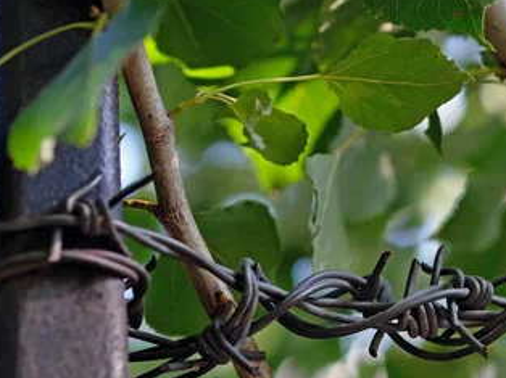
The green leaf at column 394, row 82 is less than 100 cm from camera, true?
Yes.
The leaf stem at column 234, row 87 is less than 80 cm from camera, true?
Yes.
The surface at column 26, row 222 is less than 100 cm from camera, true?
Yes.
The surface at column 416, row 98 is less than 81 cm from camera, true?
Yes.
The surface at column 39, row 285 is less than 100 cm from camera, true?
Yes.
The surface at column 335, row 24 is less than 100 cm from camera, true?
Yes.
